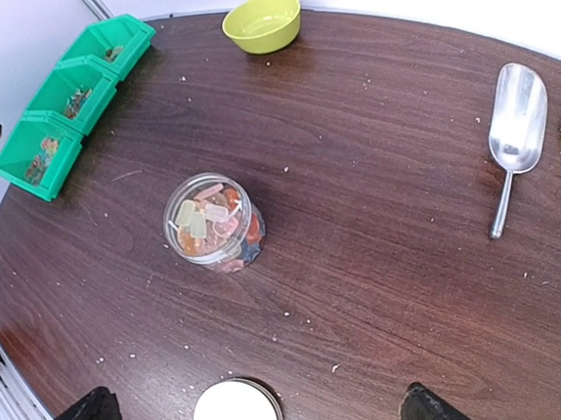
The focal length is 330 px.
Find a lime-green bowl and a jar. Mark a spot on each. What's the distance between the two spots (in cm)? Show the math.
Lime-green bowl: pixel (260, 26), depth ~ 43.4 cm
Jar: pixel (214, 227), depth ~ 29.4 cm
Difference across the image ~ 30.8 cm
Depth difference = 43.4 - 29.4 = 14.0 cm
Total distance = sqrt(difference across the image**2 + depth difference**2) = sqrt(30.8**2 + 14.0**2) = 33.8 cm
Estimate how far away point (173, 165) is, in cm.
41.0
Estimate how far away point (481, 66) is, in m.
0.31
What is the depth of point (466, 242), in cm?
26.0
